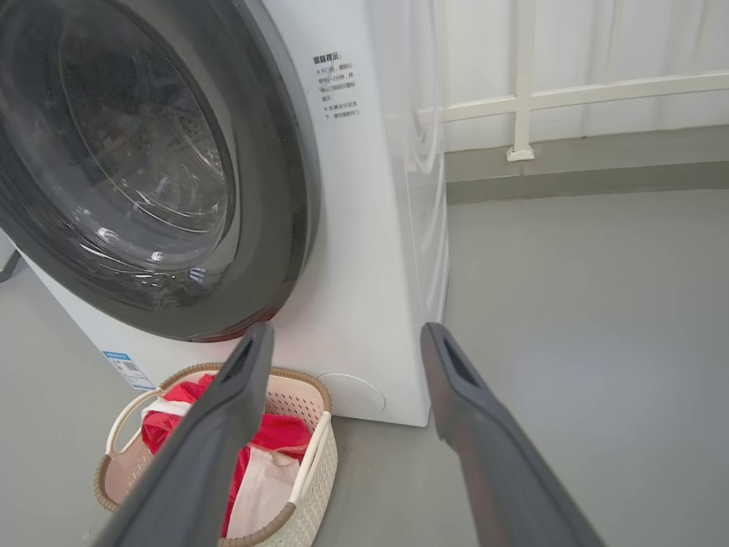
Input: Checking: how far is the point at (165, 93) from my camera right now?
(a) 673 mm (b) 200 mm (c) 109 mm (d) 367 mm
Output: d
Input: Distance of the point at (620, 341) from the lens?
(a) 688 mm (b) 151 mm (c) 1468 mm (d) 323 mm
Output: a
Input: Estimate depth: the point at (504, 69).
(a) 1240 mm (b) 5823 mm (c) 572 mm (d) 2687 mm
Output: a
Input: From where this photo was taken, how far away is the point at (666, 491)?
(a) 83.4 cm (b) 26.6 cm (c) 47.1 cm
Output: c
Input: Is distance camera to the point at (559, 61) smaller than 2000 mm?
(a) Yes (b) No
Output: a
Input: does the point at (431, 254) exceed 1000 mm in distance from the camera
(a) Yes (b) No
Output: b
